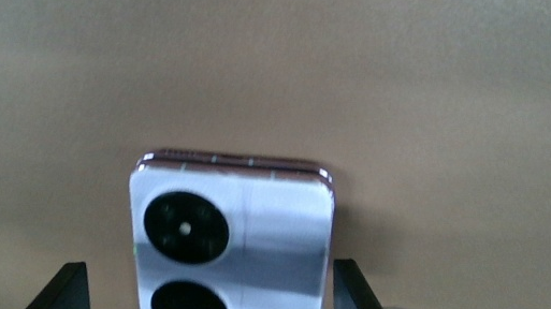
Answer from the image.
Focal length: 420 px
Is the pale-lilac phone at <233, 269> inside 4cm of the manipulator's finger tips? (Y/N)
Y

